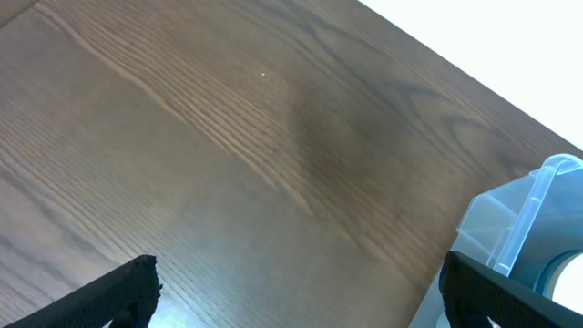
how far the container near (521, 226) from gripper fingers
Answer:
30cm.
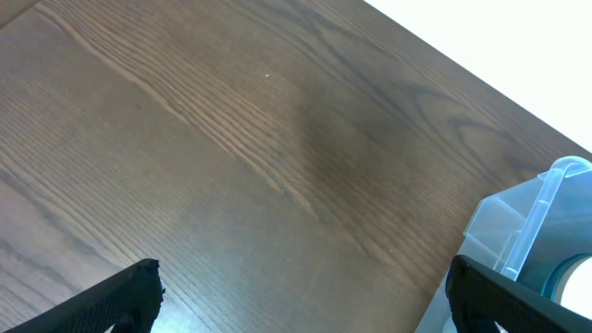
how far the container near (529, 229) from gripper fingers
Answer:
30cm.
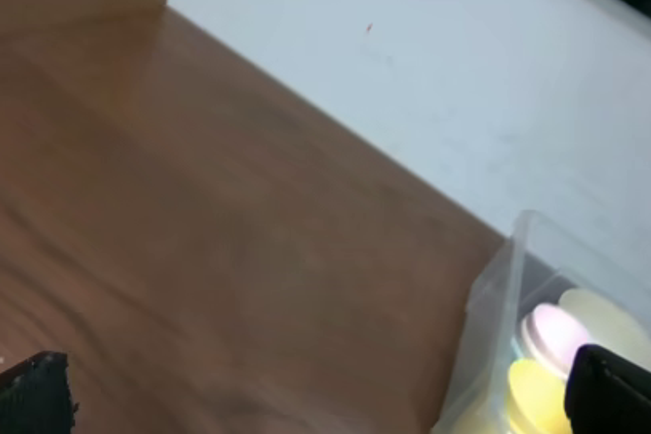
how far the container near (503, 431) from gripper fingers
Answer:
35cm.
